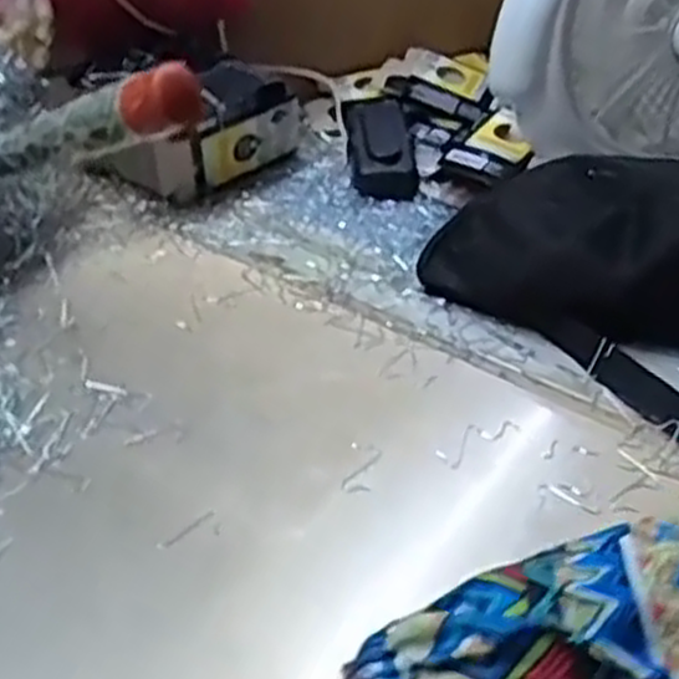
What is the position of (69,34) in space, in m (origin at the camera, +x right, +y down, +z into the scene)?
(-0.192, -0.218, 0.744)

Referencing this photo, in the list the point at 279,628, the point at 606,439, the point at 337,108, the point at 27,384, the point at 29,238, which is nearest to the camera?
the point at 279,628

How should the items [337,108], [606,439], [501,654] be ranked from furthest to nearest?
[337,108]
[606,439]
[501,654]

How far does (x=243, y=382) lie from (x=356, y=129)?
0.981 feet

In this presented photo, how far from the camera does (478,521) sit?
486 millimetres

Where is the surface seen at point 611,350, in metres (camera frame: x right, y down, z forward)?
(0.162, 0.007, 0.556)

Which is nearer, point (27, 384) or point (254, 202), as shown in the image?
point (27, 384)

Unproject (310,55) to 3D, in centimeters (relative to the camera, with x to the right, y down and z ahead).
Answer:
(-2.1, -23.7, 84.5)

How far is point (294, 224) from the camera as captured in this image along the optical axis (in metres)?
0.712

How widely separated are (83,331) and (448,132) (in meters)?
0.349

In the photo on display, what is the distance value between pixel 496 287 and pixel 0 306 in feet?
1.032

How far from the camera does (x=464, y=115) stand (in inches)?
31.69

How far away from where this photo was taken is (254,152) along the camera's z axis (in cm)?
74.8

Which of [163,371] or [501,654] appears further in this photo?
[163,371]

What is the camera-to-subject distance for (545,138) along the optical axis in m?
0.689

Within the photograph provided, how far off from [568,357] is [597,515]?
0.415ft

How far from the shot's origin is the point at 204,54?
2.466ft

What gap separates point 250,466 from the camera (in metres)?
0.521

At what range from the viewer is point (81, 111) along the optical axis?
1.540ft

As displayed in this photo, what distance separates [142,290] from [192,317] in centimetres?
4.6

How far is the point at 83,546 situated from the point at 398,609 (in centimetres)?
16.4

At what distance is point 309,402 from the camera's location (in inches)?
22.11

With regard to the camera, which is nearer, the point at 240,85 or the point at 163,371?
the point at 163,371
